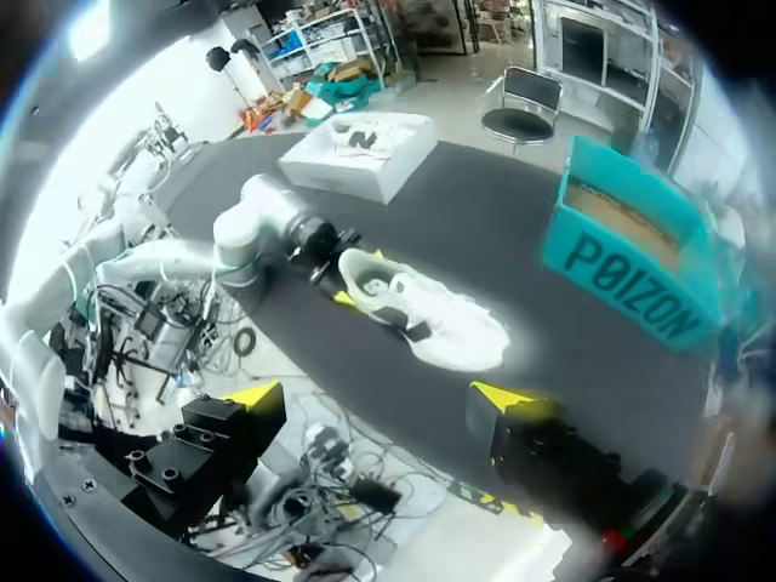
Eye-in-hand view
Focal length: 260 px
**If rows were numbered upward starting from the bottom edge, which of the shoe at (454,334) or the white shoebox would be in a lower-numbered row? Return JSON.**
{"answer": "the shoe"}

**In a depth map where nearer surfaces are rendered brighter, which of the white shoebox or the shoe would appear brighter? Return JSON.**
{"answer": "the shoe"}

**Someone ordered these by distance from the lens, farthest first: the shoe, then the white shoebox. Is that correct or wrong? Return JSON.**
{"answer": "wrong"}

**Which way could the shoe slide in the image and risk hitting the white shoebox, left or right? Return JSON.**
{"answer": "left"}

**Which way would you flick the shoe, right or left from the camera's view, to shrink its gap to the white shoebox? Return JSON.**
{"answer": "left"}

